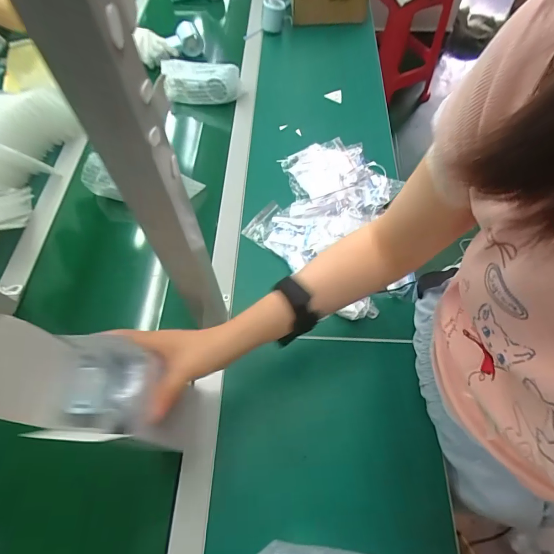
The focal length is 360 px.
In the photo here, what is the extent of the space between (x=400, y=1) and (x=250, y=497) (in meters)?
1.99

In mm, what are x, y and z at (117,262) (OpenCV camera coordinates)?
(-358, -32, 800)

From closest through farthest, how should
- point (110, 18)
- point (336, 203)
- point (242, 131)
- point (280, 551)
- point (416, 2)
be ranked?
point (110, 18)
point (280, 551)
point (336, 203)
point (242, 131)
point (416, 2)

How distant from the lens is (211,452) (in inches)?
18.99

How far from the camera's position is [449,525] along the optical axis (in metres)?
0.42

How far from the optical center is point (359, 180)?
2.199 ft

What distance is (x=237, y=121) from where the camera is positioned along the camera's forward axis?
0.91m

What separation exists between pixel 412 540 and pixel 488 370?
0.30m

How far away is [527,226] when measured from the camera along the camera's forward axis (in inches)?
6.41

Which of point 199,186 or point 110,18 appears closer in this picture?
point 110,18

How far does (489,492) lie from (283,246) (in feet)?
1.37

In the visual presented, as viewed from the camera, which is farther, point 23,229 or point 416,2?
point 416,2

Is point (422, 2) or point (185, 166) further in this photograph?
point (422, 2)

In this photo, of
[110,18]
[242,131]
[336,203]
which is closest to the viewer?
[110,18]

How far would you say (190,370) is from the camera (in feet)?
1.15

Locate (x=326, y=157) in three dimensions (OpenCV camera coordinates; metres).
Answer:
(0.096, -0.231, 0.686)

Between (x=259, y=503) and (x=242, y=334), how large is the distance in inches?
10.04

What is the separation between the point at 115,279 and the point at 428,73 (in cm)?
231.9

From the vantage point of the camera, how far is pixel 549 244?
0.16 metres

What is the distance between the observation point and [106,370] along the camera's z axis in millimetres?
325

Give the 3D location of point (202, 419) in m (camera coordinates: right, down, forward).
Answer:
(-0.103, 0.197, 0.491)

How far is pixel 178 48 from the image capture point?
2.778 ft

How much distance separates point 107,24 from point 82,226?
2.141 ft
